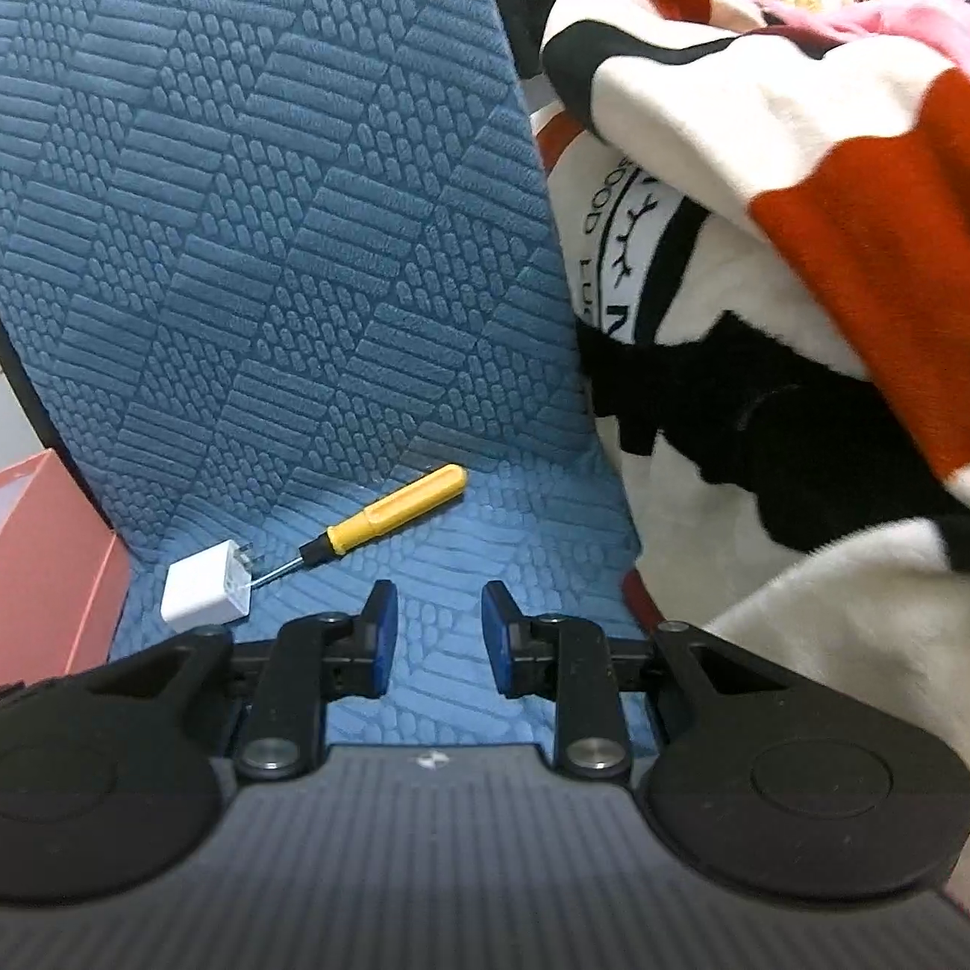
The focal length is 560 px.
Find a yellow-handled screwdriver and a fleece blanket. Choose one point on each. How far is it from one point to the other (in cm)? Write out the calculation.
Yellow-handled screwdriver: at (440, 486), depth: about 34.4 cm
Fleece blanket: at (789, 220), depth: about 11.8 cm
Difference across the image: about 12.3 cm
Depth difference = 34.4 - 11.8 = 22.6 cm
Total distance = sqrt(difference across the image^2 + depth difference^2) = sqrt(12.3^2 + 22.6^2) = 25.7 cm
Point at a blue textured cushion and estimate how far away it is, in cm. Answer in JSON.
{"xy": [262, 240], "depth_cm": 27.9}
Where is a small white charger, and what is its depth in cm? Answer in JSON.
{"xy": [208, 587], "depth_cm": 31.1}
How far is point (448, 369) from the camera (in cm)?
32.6
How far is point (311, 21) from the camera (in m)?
0.21
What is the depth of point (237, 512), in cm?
37.9
